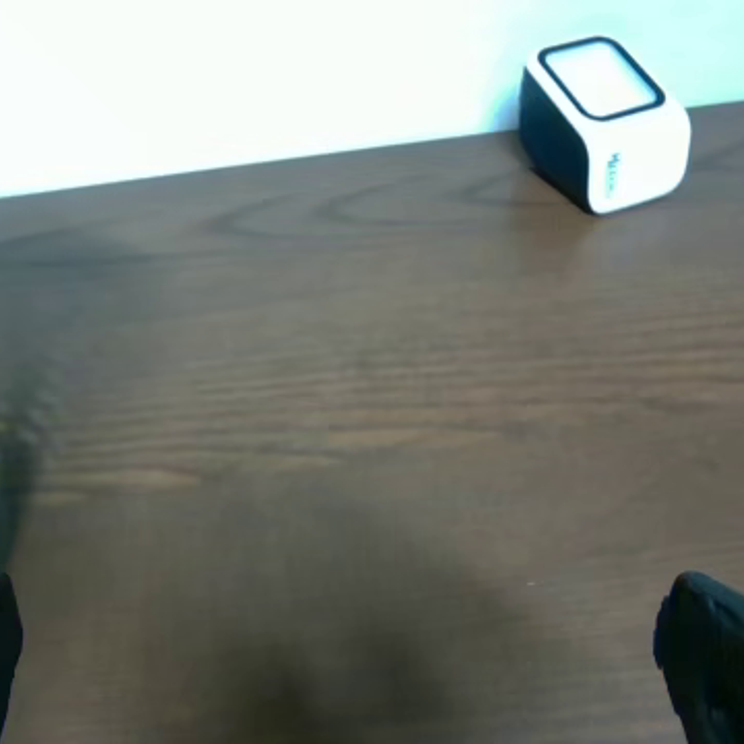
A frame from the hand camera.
Input: The length of the scanner @ (608,125) is what (inches)? Reply in plain English.
Output: That's around 5.5 in.
